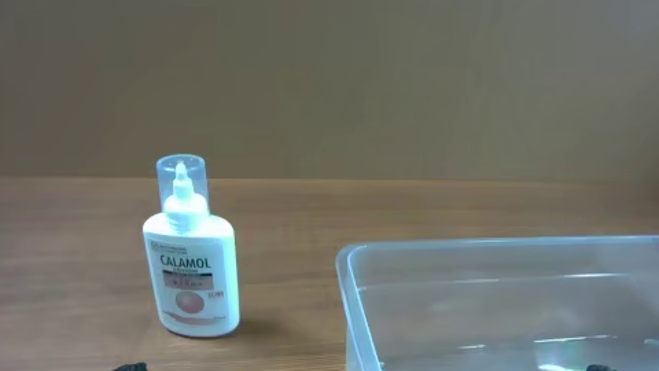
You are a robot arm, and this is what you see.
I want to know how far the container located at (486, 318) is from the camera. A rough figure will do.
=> 35 centimeters from the camera.
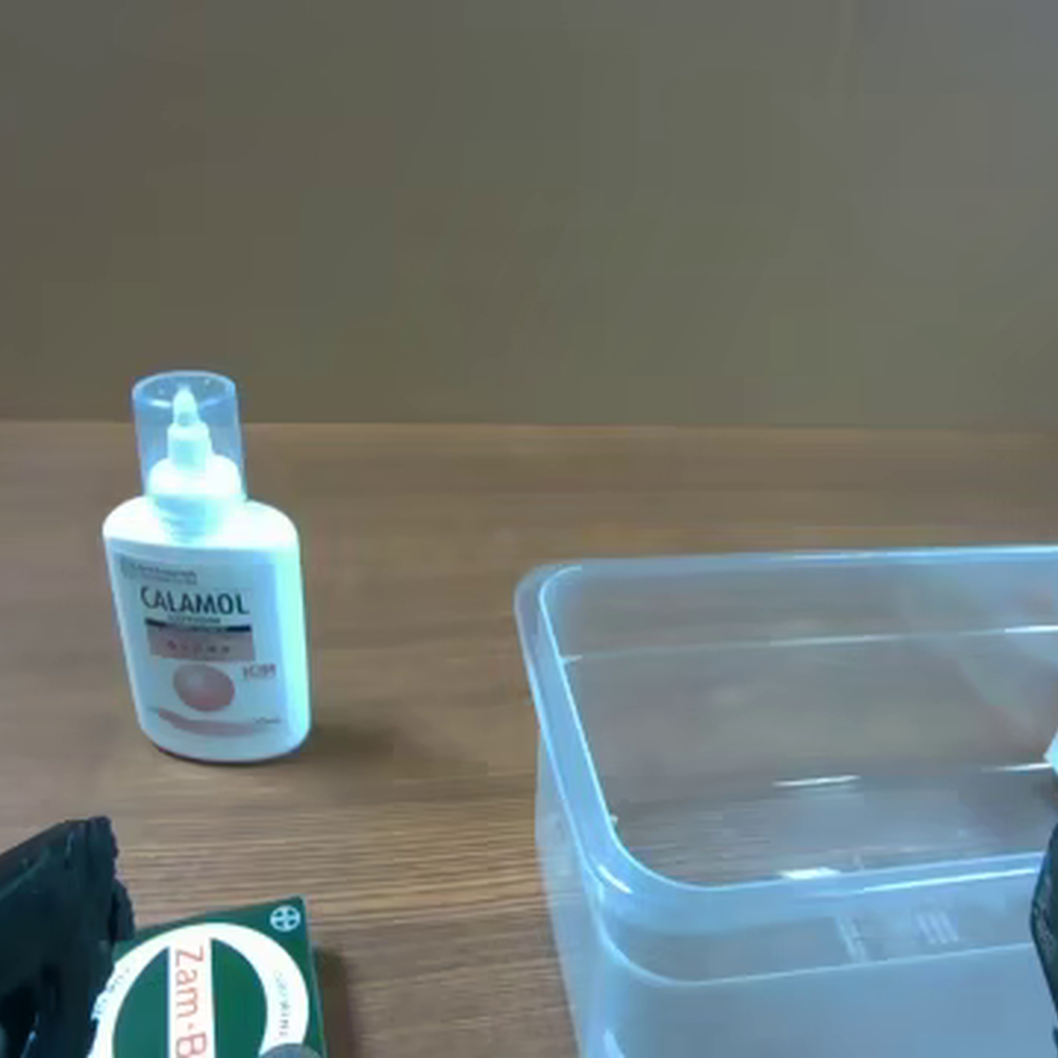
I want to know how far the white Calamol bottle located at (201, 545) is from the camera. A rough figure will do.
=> 29 centimeters from the camera.
